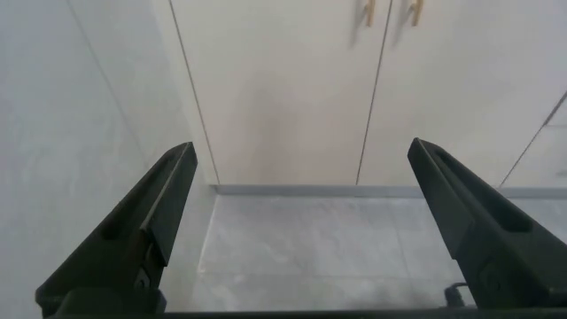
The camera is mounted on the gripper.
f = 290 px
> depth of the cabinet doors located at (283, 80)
Roughly 23.4 in
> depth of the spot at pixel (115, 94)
Roughly 17.3 in
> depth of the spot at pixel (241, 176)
Roughly 31.5 in
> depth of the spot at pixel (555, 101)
Roughly 23.7 in
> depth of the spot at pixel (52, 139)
Roughly 13.5 in
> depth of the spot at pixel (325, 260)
Roughly 30.3 in
